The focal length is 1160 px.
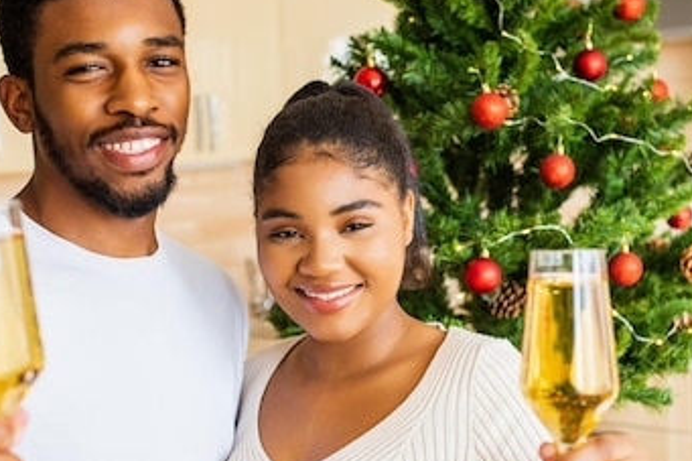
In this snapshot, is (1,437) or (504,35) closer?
(1,437)

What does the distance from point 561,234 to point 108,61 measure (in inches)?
29.6

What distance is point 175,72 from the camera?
1351 millimetres

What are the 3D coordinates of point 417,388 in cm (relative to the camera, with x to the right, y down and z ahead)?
(8, 17, 125)

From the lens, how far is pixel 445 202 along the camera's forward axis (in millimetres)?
1804

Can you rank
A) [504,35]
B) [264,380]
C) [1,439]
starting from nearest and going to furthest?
1. [1,439]
2. [264,380]
3. [504,35]

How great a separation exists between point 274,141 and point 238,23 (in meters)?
2.86

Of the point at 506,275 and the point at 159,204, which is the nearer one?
the point at 159,204

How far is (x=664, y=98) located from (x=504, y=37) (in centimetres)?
29

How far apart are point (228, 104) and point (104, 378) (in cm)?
287

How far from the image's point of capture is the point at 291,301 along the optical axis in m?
1.29

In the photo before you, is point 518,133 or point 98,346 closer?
point 98,346

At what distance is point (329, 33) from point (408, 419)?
3170mm

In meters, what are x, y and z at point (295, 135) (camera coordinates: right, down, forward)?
(-0.06, -0.10, 1.29)

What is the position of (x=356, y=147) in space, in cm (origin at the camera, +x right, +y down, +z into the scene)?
(1, -9, 129)

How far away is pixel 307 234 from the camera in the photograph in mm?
1269

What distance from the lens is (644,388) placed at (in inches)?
70.6

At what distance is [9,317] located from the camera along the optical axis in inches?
32.2

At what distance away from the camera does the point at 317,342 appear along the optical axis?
4.56 feet

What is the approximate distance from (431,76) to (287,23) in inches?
100

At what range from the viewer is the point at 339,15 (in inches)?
168

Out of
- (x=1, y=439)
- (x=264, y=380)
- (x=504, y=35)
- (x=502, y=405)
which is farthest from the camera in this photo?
(x=504, y=35)

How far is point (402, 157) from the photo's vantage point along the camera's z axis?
1364mm
